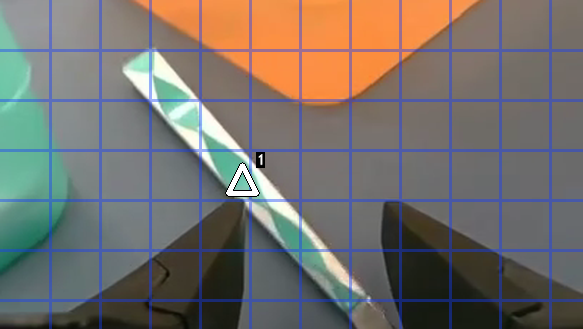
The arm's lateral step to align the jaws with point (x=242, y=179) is 1.9 cm left.
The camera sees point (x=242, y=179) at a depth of 13.4 cm.
